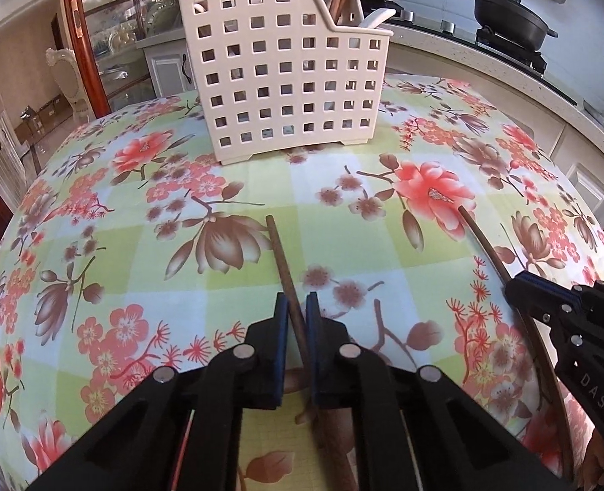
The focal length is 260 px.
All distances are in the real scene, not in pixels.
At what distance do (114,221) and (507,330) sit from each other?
0.973ft

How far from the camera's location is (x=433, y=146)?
0.229 meters

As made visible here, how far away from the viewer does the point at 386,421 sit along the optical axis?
0.048 meters

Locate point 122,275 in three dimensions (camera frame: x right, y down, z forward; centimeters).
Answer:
(-11.9, 2.1, 14.4)

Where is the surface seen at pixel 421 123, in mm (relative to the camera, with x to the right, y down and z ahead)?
(142, -141, 259)

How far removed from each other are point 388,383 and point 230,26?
195mm

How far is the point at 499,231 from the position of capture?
0.163 m

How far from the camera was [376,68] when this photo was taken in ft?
0.535

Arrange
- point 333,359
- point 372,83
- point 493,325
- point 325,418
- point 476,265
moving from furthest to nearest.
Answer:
point 372,83 → point 476,265 → point 493,325 → point 325,418 → point 333,359

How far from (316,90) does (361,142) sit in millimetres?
71

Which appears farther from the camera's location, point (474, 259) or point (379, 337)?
point (474, 259)

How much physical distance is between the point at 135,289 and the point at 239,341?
7.7 centimetres

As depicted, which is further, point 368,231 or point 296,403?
point 368,231

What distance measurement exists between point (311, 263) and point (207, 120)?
12.7 cm

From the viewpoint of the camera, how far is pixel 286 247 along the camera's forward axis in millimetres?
157

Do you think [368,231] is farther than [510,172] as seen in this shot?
No

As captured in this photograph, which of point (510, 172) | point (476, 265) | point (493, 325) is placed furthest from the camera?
point (510, 172)

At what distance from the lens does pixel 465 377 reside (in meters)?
0.106

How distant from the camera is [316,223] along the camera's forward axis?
0.550 feet

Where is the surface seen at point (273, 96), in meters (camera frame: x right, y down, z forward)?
(-0.020, -0.108, 0.166)

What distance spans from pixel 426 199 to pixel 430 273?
67mm

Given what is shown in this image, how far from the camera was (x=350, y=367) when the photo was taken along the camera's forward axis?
71 millimetres

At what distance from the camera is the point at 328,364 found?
74mm
